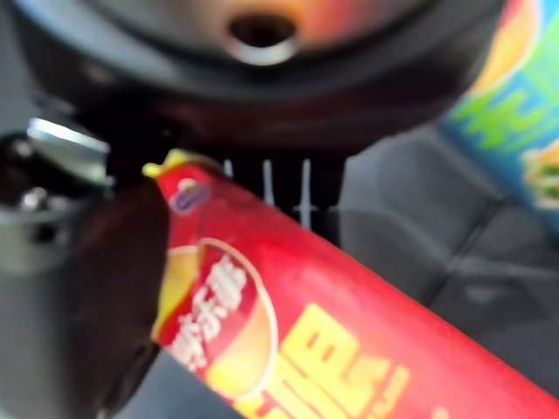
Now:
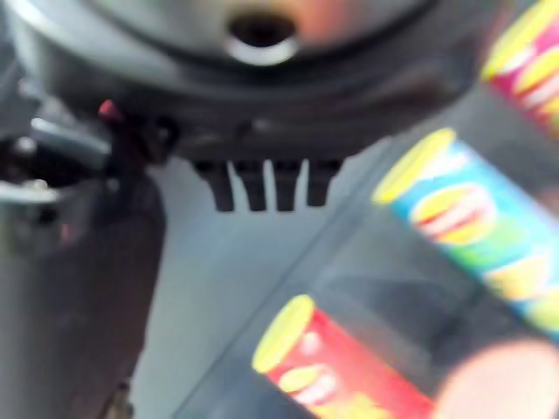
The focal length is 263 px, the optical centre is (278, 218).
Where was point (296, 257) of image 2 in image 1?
hidden
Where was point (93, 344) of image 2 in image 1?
on the gripper
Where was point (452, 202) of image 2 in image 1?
hidden
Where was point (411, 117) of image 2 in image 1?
on the gripper
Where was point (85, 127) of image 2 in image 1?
moved
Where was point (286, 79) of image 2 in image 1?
on the gripper
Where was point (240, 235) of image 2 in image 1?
hidden
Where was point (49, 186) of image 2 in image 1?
on the gripper
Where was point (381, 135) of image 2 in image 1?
on the gripper
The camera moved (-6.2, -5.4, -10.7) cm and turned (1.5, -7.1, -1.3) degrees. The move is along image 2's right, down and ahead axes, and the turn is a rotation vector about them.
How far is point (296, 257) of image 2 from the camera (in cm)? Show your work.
Match in image 1: hidden, so can't triangulate
Depth ≈ 36.9 cm
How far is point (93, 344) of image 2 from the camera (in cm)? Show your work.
Match in image 1: it moves with the camera, so can't triangulate
Depth ≈ 6.6 cm
